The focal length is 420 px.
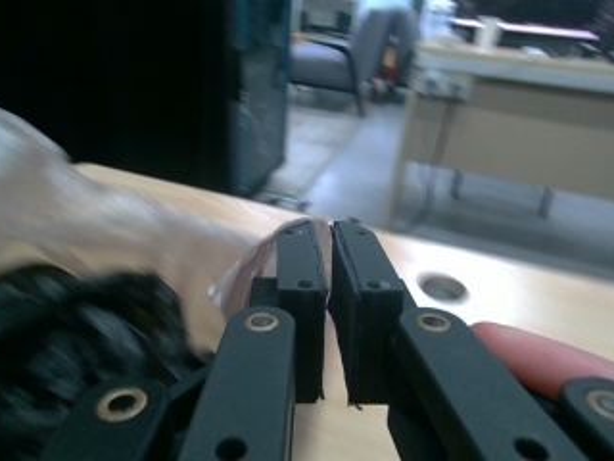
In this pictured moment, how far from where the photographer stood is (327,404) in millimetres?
305

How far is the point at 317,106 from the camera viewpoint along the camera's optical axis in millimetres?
3383

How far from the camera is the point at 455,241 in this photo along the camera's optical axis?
1762 millimetres

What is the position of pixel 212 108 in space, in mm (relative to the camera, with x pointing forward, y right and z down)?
(1446, -333, -427)

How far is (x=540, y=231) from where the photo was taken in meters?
1.89

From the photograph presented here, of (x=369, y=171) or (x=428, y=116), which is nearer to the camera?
(x=428, y=116)

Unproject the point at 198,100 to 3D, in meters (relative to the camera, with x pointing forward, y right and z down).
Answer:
(1.442, -0.380, -0.453)

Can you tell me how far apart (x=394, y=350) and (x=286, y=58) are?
2.04m

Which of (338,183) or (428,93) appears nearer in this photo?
(428,93)

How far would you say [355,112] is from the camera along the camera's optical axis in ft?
10.88

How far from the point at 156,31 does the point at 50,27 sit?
30.9 cm

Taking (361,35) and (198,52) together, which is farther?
(361,35)

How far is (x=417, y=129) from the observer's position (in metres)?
1.54

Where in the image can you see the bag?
(254, 260)

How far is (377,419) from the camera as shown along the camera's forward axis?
29.8 centimetres

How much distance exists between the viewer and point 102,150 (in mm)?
1501

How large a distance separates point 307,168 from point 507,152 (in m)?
1.07

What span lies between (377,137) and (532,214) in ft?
3.76
